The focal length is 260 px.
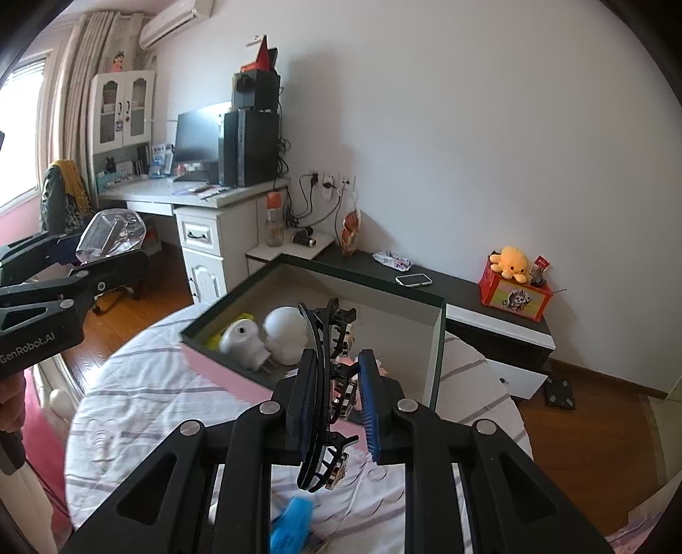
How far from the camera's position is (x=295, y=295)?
1.384 ft

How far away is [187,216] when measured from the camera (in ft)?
3.220

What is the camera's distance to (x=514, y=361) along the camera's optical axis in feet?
2.952

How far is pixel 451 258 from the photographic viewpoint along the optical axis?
1.194 meters

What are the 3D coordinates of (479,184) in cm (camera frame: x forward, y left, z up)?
(97.6, -64.0, 47.8)

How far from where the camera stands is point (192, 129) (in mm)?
1193

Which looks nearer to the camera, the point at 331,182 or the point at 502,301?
the point at 502,301

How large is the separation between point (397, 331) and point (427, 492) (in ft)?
1.118

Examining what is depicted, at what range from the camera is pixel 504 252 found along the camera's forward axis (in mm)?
953

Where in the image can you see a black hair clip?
(326, 383)

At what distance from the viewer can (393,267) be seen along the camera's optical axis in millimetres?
1222

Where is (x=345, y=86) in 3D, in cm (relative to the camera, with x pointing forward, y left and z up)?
(96.6, -4.7, 97.5)

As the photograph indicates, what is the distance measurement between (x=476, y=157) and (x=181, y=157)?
1.672 metres

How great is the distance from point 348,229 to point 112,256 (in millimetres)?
1178

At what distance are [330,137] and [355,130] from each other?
132 mm

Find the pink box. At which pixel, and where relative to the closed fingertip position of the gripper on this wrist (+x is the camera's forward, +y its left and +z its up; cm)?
(226, 368), offset (10.9, 11.0, -4.0)

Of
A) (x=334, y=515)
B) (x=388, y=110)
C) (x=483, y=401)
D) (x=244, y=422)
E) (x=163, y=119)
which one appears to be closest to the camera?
(x=244, y=422)

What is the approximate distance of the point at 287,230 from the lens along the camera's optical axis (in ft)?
4.451

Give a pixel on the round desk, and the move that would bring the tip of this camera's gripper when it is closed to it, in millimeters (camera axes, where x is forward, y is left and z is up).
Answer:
(140,383), offset (111, 237, -75)

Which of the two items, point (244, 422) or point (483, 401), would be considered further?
point (483, 401)
